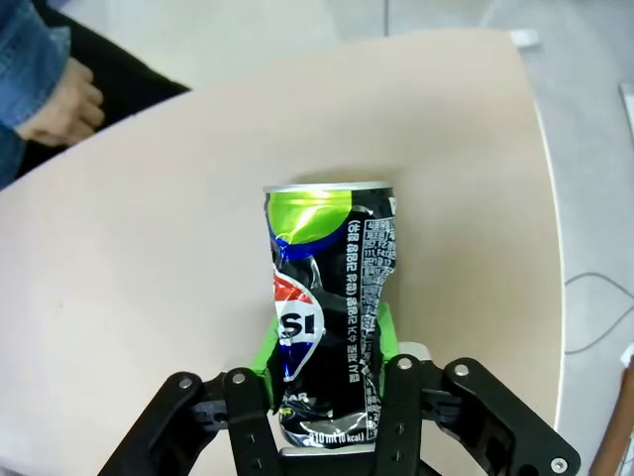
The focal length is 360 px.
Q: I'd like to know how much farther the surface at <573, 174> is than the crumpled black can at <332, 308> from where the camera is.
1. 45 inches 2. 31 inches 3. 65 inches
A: 2.
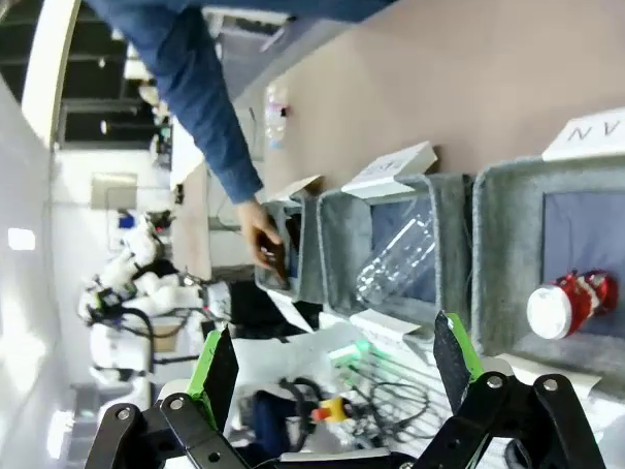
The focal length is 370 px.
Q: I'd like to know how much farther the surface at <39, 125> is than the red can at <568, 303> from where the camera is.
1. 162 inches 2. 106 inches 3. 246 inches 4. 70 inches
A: 1.
